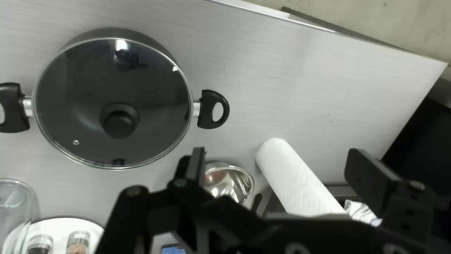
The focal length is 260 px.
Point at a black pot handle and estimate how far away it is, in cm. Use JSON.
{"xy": [212, 97], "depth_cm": 47.7}
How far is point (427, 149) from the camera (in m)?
0.826
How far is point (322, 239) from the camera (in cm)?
8.6
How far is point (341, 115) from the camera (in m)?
0.737
